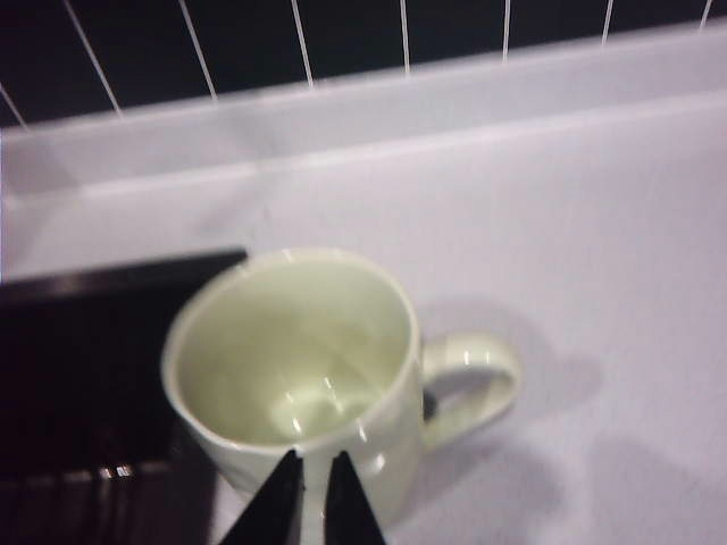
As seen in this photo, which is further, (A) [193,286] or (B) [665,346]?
(A) [193,286]

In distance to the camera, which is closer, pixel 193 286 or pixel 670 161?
pixel 193 286

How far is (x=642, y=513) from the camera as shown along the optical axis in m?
0.21

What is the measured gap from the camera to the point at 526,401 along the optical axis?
25.6 cm

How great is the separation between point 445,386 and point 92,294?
238mm

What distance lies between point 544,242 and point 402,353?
181 millimetres

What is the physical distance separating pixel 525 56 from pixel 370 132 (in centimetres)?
13.3

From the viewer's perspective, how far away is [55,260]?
0.38 m

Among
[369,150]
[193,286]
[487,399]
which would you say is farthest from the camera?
[369,150]

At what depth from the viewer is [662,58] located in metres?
0.41

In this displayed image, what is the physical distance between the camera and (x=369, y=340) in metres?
0.22

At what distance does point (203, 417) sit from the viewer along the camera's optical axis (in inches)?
7.24

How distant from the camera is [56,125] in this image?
0.41 metres

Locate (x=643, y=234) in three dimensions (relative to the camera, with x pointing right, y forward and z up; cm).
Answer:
(17.3, 32.9, 2.3)

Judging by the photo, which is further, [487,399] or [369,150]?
[369,150]

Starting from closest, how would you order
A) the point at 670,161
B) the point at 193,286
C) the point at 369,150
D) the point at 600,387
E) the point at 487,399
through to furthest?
the point at 487,399
the point at 600,387
the point at 193,286
the point at 670,161
the point at 369,150

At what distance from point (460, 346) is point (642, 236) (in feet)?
0.67

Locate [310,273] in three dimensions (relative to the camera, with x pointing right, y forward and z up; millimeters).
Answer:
(-25, 213, -1)

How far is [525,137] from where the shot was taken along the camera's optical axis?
423 mm

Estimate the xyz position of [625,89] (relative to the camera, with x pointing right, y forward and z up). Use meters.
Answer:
(0.206, 0.420, 0.147)

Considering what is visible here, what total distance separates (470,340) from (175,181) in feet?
1.10

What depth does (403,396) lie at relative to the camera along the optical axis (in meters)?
0.17

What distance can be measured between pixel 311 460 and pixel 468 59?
0.35 meters
